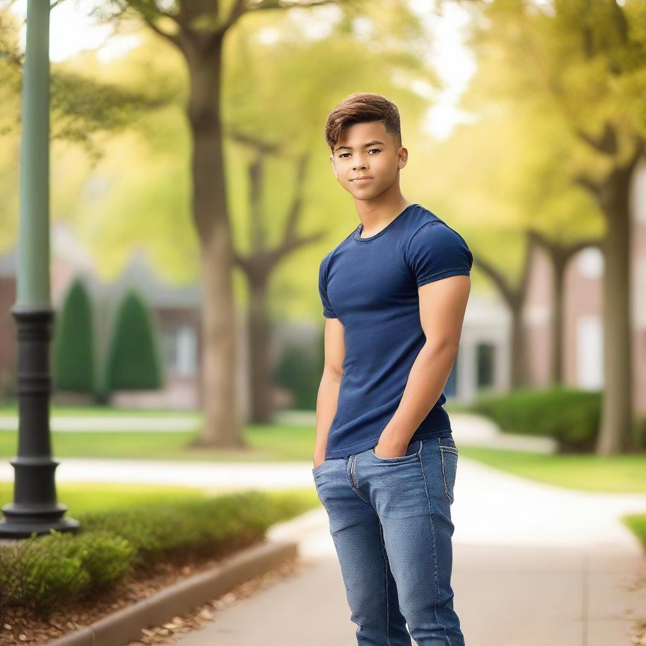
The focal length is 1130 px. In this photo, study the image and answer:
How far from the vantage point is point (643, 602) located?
6.95m

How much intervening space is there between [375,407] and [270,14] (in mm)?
22973

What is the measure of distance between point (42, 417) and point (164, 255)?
24.5 metres

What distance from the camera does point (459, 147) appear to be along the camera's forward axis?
88.9ft

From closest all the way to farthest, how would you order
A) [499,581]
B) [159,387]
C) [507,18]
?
[499,581] < [507,18] < [159,387]

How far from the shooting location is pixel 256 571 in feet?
25.1

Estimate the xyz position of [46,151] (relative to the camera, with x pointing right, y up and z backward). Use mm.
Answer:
(-1708, 1060, -7023)

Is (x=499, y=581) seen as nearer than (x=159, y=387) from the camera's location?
Yes

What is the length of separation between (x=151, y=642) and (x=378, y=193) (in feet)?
10.5

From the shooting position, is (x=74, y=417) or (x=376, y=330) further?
(x=74, y=417)

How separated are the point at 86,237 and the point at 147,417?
5.60 metres

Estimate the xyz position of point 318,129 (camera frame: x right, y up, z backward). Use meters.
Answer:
(-0.11, 4.39, -25.75)

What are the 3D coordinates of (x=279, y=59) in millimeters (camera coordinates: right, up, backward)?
(-978, 5876, -25312)

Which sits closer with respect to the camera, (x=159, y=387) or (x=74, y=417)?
(x=74, y=417)

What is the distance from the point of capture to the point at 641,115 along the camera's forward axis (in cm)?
857

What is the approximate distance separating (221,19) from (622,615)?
41.7ft

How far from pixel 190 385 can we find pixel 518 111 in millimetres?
24342

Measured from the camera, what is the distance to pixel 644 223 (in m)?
31.3

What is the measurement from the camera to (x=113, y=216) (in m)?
30.1

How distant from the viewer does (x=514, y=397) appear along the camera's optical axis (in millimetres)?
24906

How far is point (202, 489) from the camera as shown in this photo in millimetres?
13219

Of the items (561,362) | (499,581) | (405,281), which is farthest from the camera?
(561,362)

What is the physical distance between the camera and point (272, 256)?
2978cm
